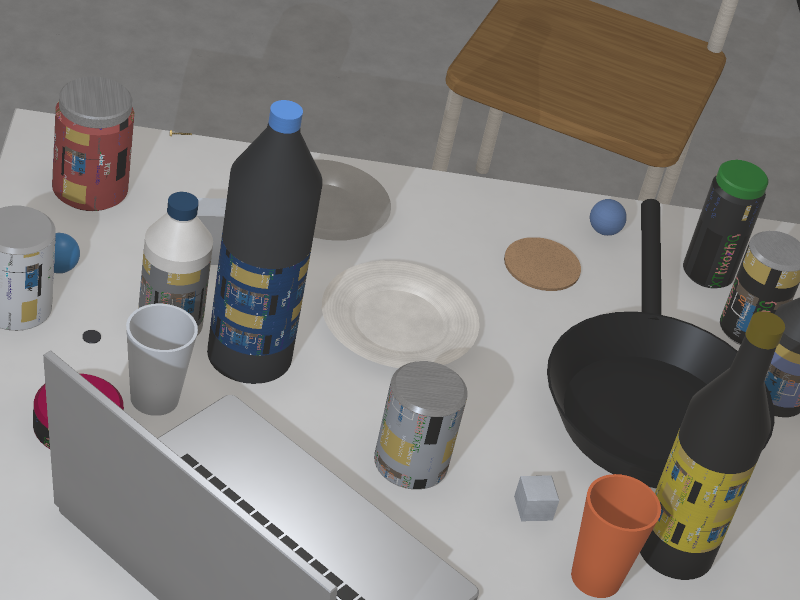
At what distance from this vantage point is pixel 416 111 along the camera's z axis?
3857mm

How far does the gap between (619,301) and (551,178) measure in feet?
5.835

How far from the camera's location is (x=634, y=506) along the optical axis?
165.2 cm

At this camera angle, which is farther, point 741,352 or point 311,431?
point 311,431

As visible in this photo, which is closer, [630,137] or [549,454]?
[549,454]

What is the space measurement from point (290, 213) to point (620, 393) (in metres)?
0.437

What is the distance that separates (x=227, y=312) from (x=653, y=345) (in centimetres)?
47.7

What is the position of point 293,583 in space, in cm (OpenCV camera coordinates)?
(-8.3, 22.0, 138.3)

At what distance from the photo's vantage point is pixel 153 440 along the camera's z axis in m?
1.434

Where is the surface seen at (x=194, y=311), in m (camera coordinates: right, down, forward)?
(-0.209, 0.012, 1.810)

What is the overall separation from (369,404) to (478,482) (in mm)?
142

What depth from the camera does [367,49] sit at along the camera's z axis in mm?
4005

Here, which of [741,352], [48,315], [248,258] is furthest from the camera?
[48,315]

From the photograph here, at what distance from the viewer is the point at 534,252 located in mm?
2032

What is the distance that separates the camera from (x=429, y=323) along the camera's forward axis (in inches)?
75.24

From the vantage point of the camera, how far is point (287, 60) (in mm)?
3920

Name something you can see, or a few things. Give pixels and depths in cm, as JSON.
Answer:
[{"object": "ball", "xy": [608, 217], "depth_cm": 205.4}]

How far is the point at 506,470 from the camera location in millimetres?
1772
